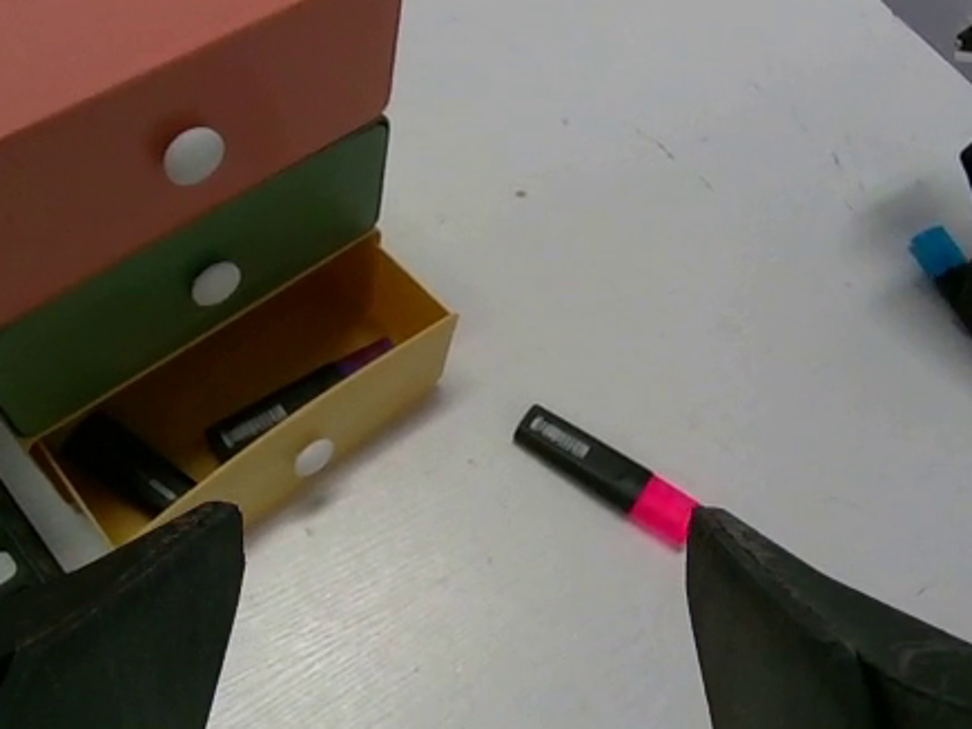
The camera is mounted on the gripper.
For the fingertips to be even with the yellow bottom drawer at [357, 297], the arm must advance 0.273 m.
The remaining forward travel before the fingers are even with the black pink-capped marker at [565, 446] is 0.201 m.
The left/right displacement of the yellow bottom drawer at [357, 297] relative to the tool tip is 0.069 m to the left.
Compared with the fingertips, the black pink-capped marker at [565, 446] sits off to the side by 0.042 m to the right.
